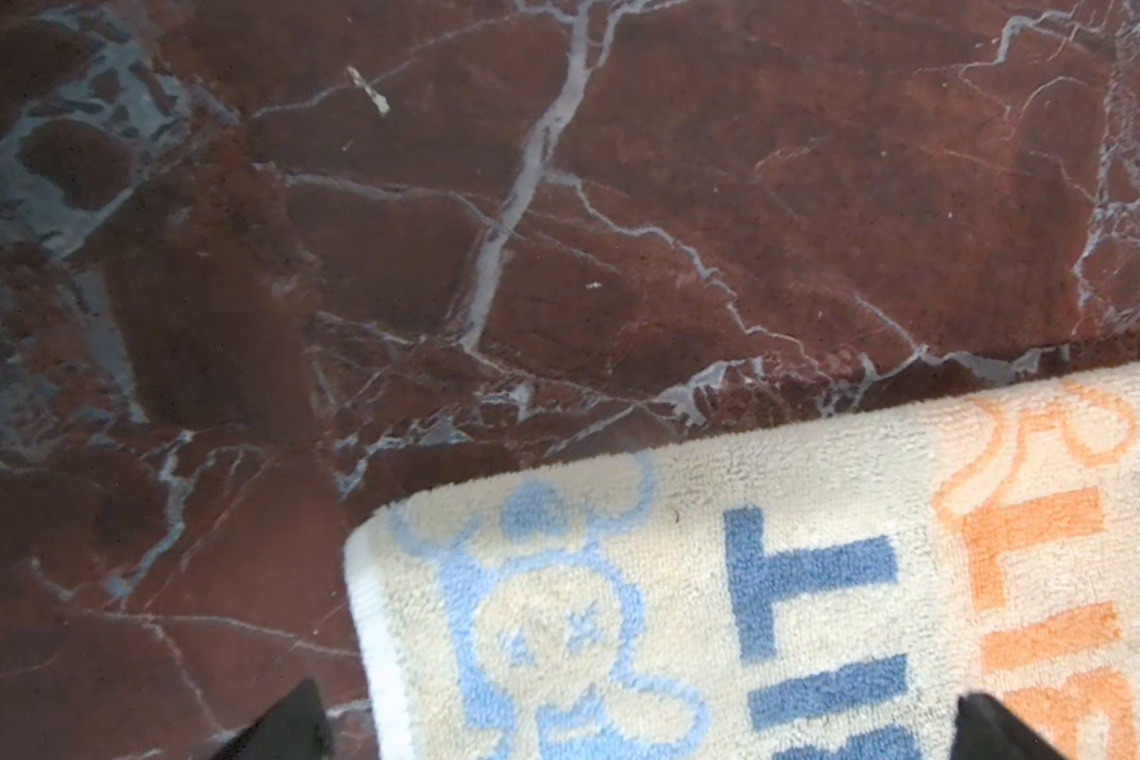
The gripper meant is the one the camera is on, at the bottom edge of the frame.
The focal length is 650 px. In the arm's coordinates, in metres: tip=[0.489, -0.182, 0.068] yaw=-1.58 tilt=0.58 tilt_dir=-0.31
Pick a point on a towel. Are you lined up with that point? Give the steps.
Towel: at (680, 645)
Going straight down, the gripper lands at: (585, 630)
Error right in the image ≈ 0.021 m
Error up in the image ≈ -0.004 m
Image right, in the arm's axes = (cos(yaw), sin(yaw)) = (cos(-1.58), sin(-1.58)) = (-0.009, -1.000)
Image up, in the arm's axes = (-sin(yaw), cos(yaw)) = (1.000, -0.009)
Move = error right × image right + error up × image up = 0.021 × (-0.009, -1.000) + (-0.004) × (1.000, -0.009) = (-0.004, -0.021) m
Target = tip + move = (0.489, -0.182) + (-0.004, -0.021) = (0.485, -0.203) m
Length of the move = √((-0.004)² + (-0.021)²) = 0.021 m
Lined up (within 0.02 m)? 0.021 ≥ 0.02, so no
